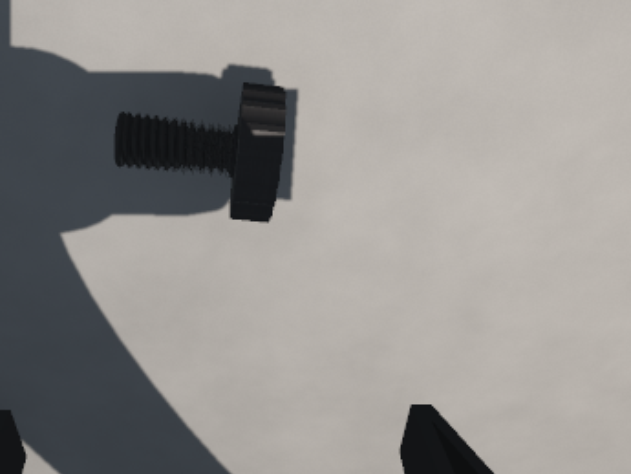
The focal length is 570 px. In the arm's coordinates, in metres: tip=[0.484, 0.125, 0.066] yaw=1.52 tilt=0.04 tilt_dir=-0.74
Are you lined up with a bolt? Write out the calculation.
Bolt: pixel (216, 149)
Spot straight below the gripper: (229, 170)
Offset right in the picture ≈ -0.004 m
Offset up in the picture ≈ 0.007 m
Picture right, in the arm's axes = (cos(yaw), sin(yaw)) = (cos(1.52), sin(1.52)) = (0.051, 0.999)
Picture up, in the arm's axes = (-sin(yaw), cos(yaw)) = (-0.999, 0.051)
Move = offset right * picture right + offset up * picture up = -0.004 * (0.051, 0.999) + 0.007 * (-0.999, 0.051) = (-0.007, -0.004) m
New position = tip + move = (0.484, 0.125) + (-0.007, -0.004) = (0.477, 0.121) m
Length of the move = sqrt((-0.007)^2 + (-0.004)^2) = 0.008 m
Lined up (within 0.02 m)? 0.008 < 0.02, so yes
